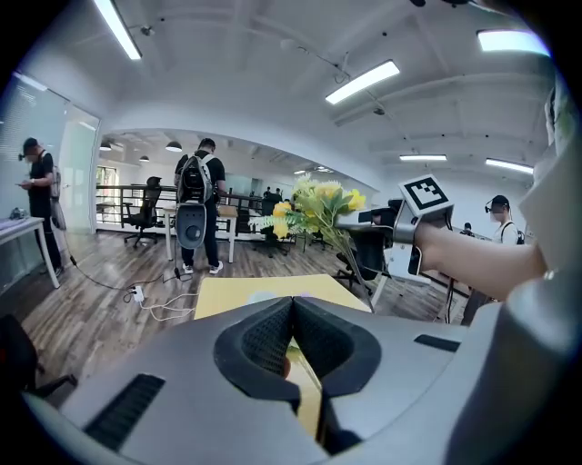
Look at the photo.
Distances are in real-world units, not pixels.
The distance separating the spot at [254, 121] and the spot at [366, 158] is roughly 4.084 meters.
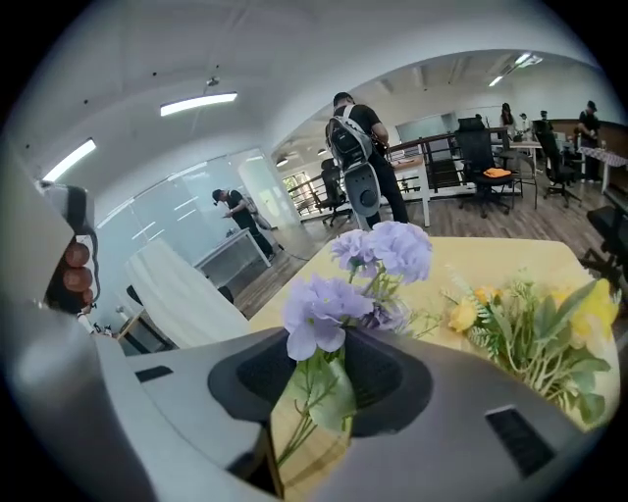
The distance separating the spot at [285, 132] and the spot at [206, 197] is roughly 2.390 meters.
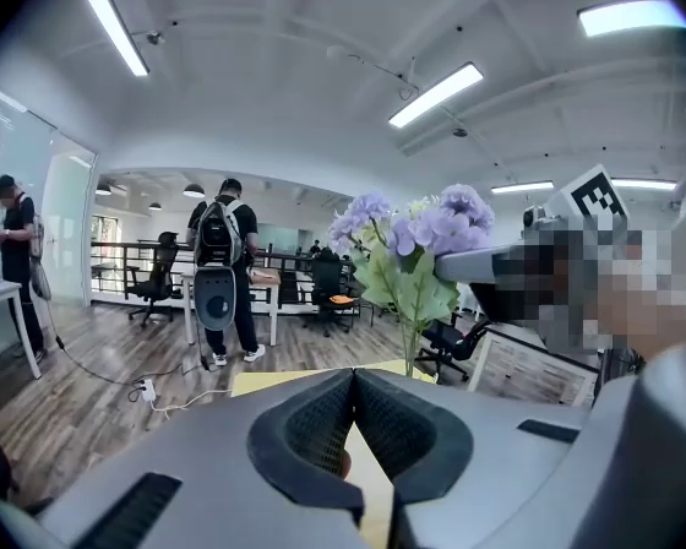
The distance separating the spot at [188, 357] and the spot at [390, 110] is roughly 4.599 meters.
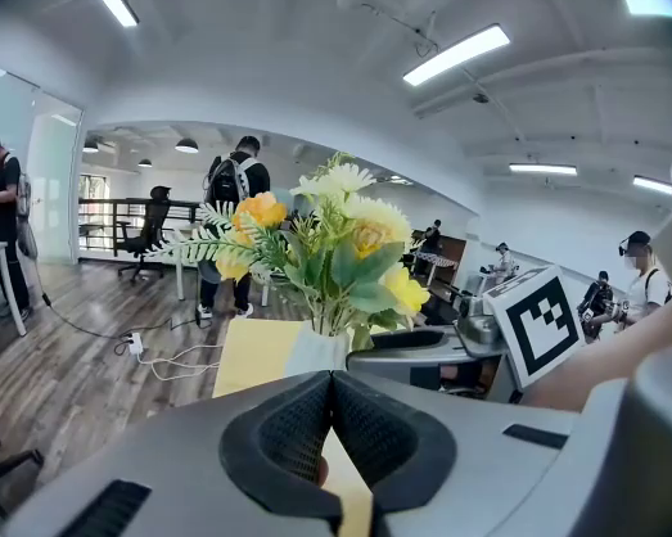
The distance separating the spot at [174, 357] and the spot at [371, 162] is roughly 3.945 meters.
